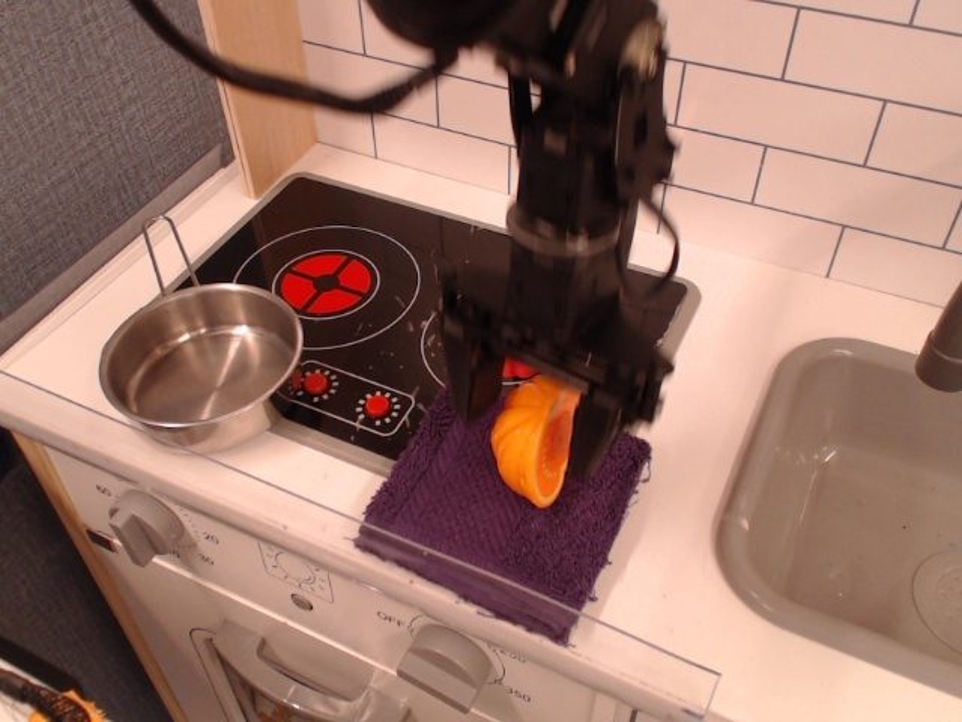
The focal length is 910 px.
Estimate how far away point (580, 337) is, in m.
0.34
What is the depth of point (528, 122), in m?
0.30
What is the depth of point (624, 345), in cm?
34.2
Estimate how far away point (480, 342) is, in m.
0.37
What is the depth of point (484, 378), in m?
0.39
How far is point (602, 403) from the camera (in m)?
0.34
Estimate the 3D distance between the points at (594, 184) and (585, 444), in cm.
11.0
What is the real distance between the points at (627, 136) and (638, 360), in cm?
8.7
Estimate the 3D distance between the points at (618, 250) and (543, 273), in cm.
3.6
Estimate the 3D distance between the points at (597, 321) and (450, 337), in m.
0.06
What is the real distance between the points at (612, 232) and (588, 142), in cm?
3.6
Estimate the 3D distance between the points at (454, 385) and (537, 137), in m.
0.12
